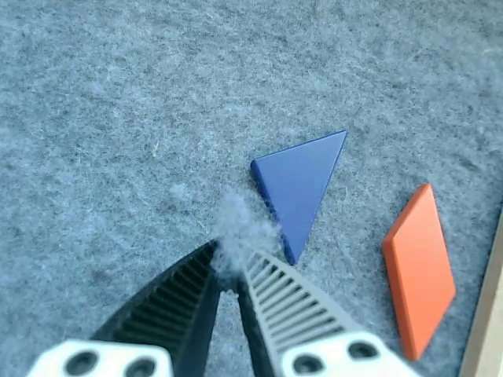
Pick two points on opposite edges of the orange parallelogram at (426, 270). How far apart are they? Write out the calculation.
Physical size: about 2.6 cm
Edge pixels: (389, 278), (450, 266)
Apparent size = sqrt((450 - 389)^2 + (278 - 266)^2) = 62 px
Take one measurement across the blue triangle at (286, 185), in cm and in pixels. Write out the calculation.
Physical size: about 3.0 cm
Edge pixels: (252, 172), (321, 198)
Apparent size = sqrt((321 - 252)^2 + (198 - 172)^2) = 74 px
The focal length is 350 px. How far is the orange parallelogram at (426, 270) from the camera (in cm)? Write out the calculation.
Distance from the camera = focal length * physical size / apparent size = 350 * 2.6 / 62 = 14.7 cm
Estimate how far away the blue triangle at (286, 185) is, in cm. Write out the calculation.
Distance from the camera = focal length * physical size / apparent size = 350 * 3.0 / 74 = 14.2 cm
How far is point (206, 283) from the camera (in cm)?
10.5
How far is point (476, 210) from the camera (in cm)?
16.3
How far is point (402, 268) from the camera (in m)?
0.143
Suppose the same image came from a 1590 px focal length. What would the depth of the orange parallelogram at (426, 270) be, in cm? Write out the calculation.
Distance from the camera = focal length * physical size / apparent size = 1590 * 2.6 / 62 = 66.7 cm
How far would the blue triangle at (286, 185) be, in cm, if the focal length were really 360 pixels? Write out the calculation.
Distance from the camera = focal length * physical size / apparent size = 360 * 3.0 / 74 = 14.6 cm
